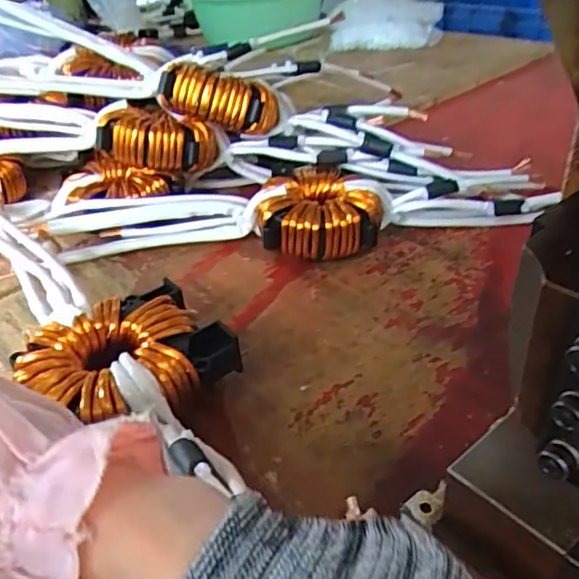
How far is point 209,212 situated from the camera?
573 mm

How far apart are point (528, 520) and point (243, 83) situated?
0.47 metres

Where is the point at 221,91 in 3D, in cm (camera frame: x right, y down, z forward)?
(-6.5, -19.1, 57.2)

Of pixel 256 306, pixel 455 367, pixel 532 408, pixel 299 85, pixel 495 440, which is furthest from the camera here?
pixel 299 85

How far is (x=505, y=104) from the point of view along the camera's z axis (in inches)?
36.72

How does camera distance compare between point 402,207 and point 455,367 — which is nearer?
point 455,367

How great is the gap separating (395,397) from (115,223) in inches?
12.79

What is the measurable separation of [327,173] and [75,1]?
104.2cm

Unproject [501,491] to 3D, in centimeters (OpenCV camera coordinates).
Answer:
(7.9, 7.5, 22.3)

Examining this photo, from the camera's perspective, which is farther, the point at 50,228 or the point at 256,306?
the point at 50,228

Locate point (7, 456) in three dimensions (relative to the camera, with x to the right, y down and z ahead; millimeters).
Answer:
(-97, 58, 205)

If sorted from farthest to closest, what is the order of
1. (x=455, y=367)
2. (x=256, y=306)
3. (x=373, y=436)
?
(x=256, y=306), (x=455, y=367), (x=373, y=436)

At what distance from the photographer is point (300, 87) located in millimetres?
967

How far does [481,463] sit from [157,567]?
13.3 cm

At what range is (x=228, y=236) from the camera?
1.929 ft

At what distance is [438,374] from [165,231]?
0.30 meters

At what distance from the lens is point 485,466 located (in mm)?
237

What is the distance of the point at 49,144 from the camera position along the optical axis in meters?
0.65

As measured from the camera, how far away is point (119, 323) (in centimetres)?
42.0

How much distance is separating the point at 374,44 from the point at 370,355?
2.896 ft

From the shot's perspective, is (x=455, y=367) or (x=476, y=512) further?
(x=455, y=367)

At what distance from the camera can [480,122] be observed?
893mm

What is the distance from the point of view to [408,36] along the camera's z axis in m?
1.20
